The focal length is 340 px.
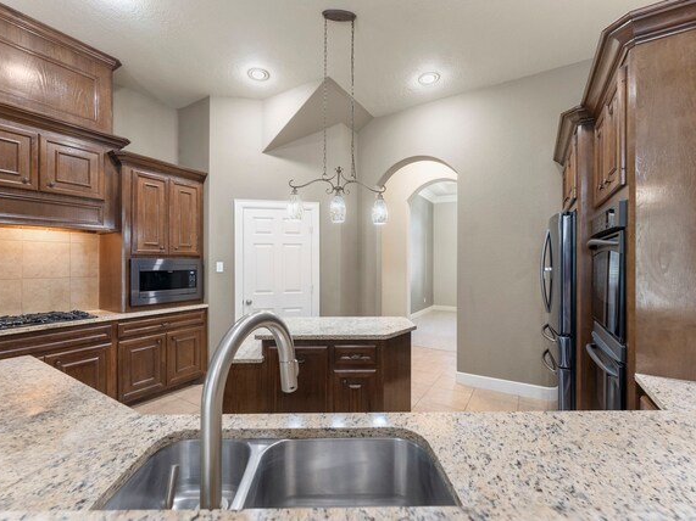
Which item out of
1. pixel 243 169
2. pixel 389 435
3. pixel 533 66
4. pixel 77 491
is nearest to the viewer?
pixel 77 491

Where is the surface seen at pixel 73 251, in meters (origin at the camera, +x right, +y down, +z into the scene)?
(-2.58, -0.09, 3.10)

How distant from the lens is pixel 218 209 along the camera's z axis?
12.3ft

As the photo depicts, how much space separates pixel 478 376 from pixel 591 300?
5.42ft

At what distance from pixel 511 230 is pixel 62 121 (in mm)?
4056

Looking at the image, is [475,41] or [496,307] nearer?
[475,41]

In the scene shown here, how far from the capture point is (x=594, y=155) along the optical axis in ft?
7.15

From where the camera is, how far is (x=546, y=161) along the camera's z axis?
3.25m

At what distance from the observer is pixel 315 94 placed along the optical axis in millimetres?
3557

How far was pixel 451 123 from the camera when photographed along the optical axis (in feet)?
12.3

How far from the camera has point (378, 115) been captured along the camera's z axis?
4.20m

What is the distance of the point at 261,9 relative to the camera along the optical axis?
2465 millimetres

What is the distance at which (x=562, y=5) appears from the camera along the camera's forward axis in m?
2.46

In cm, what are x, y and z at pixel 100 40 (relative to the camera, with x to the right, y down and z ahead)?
(-210, -186, 281)

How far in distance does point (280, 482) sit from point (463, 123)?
375 cm

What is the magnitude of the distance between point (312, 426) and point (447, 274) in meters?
8.81

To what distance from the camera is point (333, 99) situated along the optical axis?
12.3 ft

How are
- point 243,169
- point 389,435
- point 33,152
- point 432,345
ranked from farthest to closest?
1. point 432,345
2. point 243,169
3. point 33,152
4. point 389,435

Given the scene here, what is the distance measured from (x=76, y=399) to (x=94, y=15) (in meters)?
2.98

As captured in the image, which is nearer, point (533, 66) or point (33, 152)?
point (33, 152)

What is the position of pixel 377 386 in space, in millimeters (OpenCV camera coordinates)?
(188, 834, 2265)

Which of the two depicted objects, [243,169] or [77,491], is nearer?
[77,491]

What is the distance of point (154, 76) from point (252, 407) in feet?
10.8
